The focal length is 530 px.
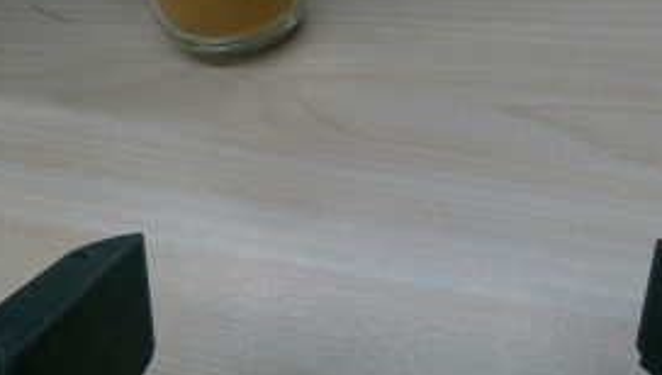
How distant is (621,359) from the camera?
0.134 metres

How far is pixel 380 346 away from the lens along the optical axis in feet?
0.474

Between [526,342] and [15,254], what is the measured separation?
0.542ft

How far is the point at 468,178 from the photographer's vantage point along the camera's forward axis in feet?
0.589

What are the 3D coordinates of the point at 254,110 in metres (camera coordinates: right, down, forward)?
(-0.030, -0.030, 0.214)

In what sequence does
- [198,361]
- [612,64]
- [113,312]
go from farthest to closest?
1. [612,64]
2. [198,361]
3. [113,312]

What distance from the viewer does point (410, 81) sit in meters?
0.215

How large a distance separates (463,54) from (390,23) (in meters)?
0.039

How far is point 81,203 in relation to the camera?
7.54 inches

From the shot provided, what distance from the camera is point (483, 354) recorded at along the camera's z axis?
0.458 ft

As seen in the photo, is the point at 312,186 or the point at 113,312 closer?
the point at 113,312

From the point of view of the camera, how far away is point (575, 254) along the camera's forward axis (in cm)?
15.6

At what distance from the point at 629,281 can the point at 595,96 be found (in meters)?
0.080

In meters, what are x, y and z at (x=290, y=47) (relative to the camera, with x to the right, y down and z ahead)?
(-0.017, -0.061, 0.238)

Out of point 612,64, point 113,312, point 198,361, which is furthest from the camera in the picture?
point 612,64

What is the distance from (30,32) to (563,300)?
26.8 centimetres

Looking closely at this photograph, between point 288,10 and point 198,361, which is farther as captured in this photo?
point 288,10

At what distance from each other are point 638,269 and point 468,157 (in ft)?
0.212

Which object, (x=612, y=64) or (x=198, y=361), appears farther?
(x=612, y=64)

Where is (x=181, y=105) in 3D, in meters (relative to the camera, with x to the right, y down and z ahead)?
(-0.061, -0.033, 0.220)

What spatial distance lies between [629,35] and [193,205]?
0.611ft

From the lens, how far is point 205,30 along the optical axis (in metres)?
0.216

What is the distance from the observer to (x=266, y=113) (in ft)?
0.695
